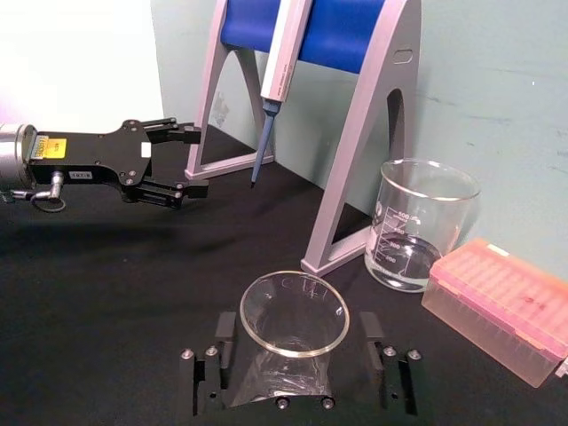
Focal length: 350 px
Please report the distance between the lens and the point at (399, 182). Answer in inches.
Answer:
15.0 in from the camera.
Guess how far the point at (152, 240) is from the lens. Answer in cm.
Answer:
Looks like 41.4 cm.
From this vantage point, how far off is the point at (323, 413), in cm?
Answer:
That's 10.7 cm.
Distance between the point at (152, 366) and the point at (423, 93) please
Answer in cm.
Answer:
Approximately 38.3 cm.
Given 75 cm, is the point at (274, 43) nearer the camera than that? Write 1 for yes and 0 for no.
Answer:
1
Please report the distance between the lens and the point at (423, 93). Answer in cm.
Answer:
Around 38.9 cm.
